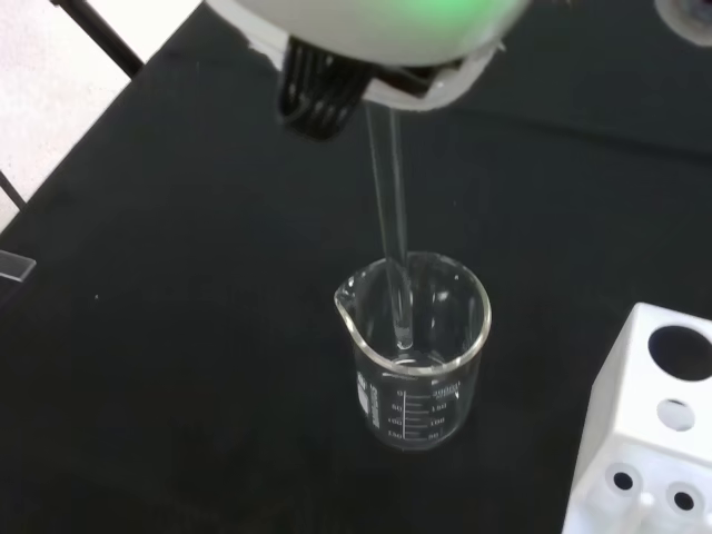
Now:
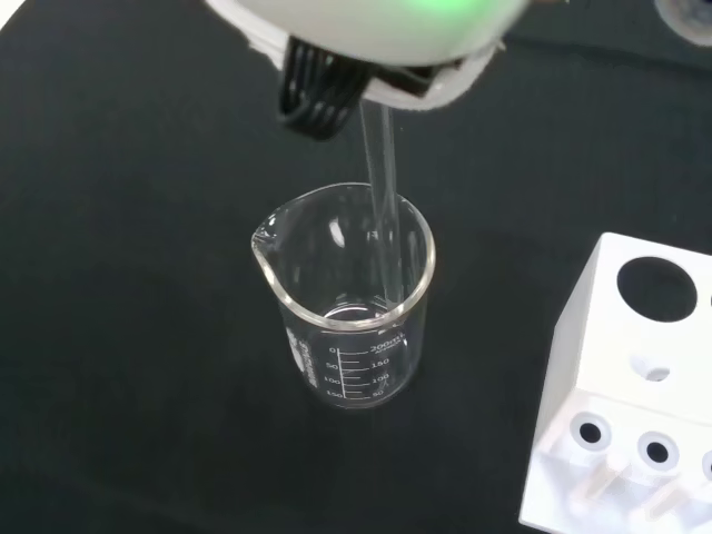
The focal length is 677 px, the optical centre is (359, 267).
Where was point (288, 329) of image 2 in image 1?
[359, 373]
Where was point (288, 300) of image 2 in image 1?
[364, 346]
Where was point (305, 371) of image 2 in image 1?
[370, 412]
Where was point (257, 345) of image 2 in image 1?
[325, 389]
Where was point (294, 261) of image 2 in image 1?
[369, 315]
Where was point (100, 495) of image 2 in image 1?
[188, 515]
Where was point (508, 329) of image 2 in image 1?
[550, 386]
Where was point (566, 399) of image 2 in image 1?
[603, 444]
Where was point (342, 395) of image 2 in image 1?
[401, 436]
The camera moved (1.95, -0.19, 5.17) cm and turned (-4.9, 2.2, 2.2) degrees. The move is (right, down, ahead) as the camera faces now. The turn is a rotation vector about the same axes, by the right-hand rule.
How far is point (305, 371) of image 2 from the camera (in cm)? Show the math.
Match in image 1: (370, 412)
Lens distortion: small
Corrected for the turn = (370, 412) rotated by (4.9, -2.2, -2.2) degrees = (348, 352)
Disparity in x = 348 - 305 = 43 px
Pixels from centre = 348 - 359 = -11 px
Depth = (focal length * move right - pixels from centre * move ahead) / disparity = (677 * 1.95 - (-11) * 5.17) / 43 = (1320.15 - (-56.87)) / 43 = 1377.02 / 43 = 32.0 cm
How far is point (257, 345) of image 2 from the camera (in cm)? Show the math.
Match in image 1: (325, 389)
Lens distortion: small
Corrected for the turn = (325, 389) rotated by (4.9, -2.2, -2.2) degrees = (303, 332)
Disparity in x = 303 - 257 = 46 px
Pixels from centre = 303 - 359 = -56 px
Depth = (focal length * move right - pixels from centre * move ahead) / disparity = (677 * 1.95 - (-56) * 5.17) / 46 = (1320.15 - (-289.52)) / 46 = 1609.67 / 46 = 35.0 cm
